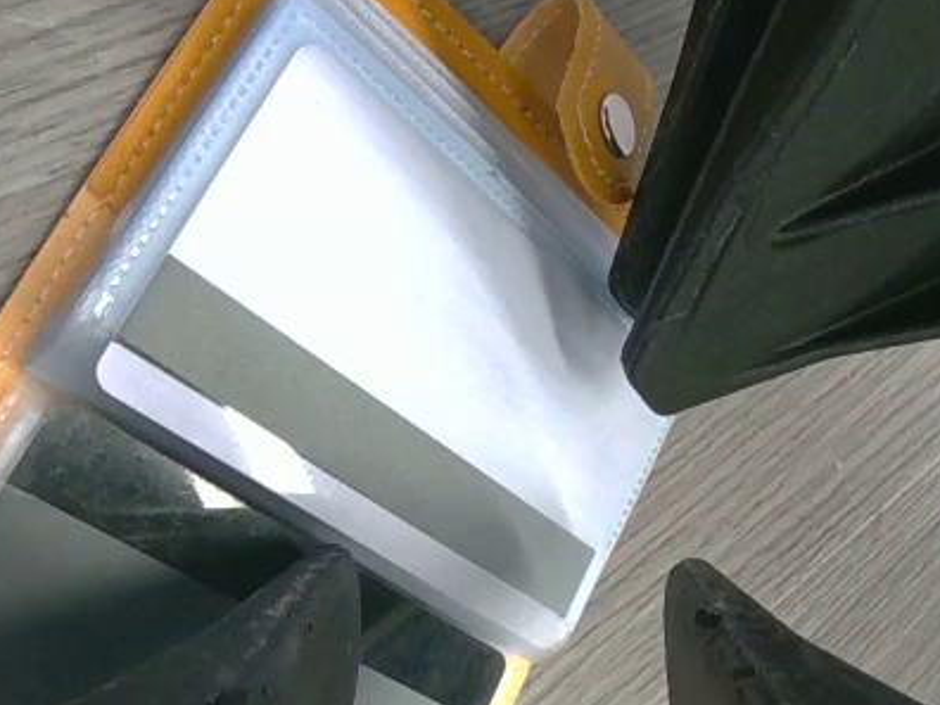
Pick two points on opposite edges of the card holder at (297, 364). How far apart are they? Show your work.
Actual size ≈ 9.7 cm
Opposite edges: (15, 290), (589, 590)
Size in the image = √((589 − 15)² + (590 − 290)²) = 648 px
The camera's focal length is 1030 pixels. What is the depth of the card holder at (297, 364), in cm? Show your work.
Distance = focal length × actual size / size in the image = 1030 × 9.7 / 648 = 15.4 cm
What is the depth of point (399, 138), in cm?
14.7
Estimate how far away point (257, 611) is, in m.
0.115
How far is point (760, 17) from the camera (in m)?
0.136
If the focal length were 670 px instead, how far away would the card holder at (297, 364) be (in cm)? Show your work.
Distance = focal length × actual size / size in the image = 670 × 9.7 / 648 = 10.0 cm
